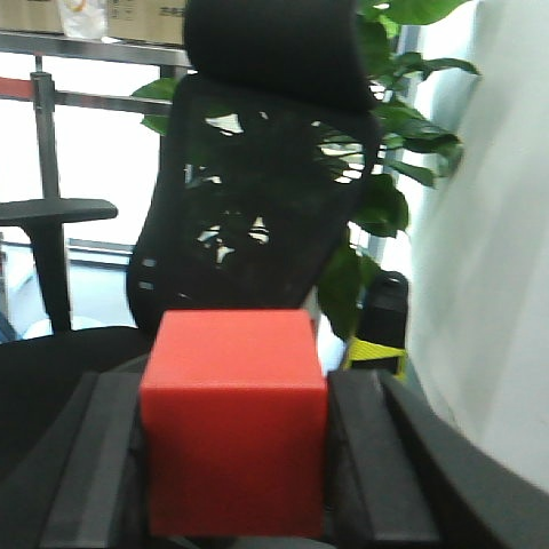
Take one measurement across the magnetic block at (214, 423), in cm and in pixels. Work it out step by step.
True size ≈ 3.1 cm
Endpoints: (142, 423), (325, 423)
Apparent size = 325 − 142 = 183 px
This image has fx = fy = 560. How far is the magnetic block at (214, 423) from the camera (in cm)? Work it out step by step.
Distance from the camera = focal length × true size / apparent size = 560 × 3.1 / 183 = 9.5 cm
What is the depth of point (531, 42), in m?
1.007
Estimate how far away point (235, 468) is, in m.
0.096
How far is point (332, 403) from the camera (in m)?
0.101
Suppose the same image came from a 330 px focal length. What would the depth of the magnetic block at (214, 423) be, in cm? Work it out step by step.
Distance from the camera = focal length × true size / apparent size = 330 × 3.1 / 183 = 5.6 cm
